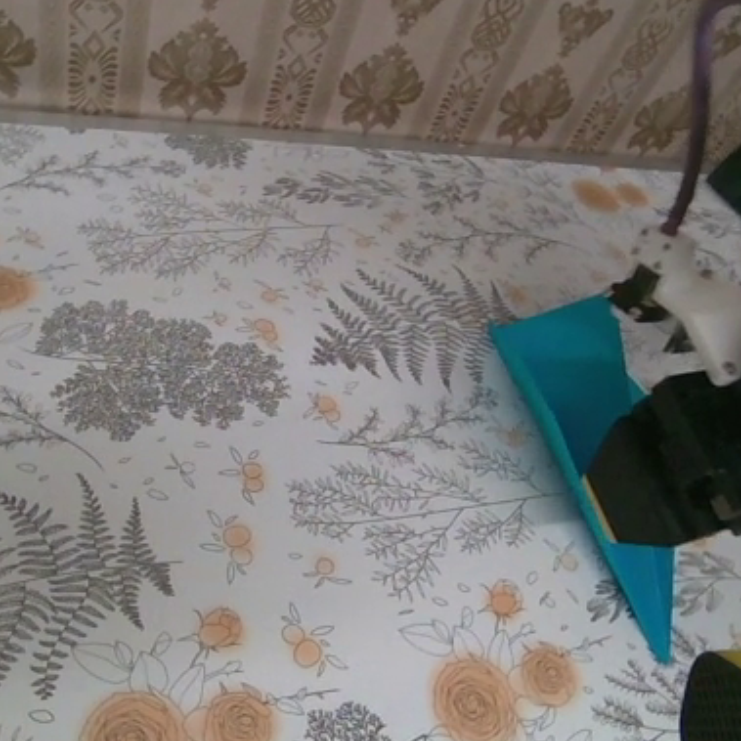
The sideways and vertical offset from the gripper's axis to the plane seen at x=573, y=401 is 15.4 cm to the right and 11.1 cm down.
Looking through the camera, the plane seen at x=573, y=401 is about 43.0 cm away.
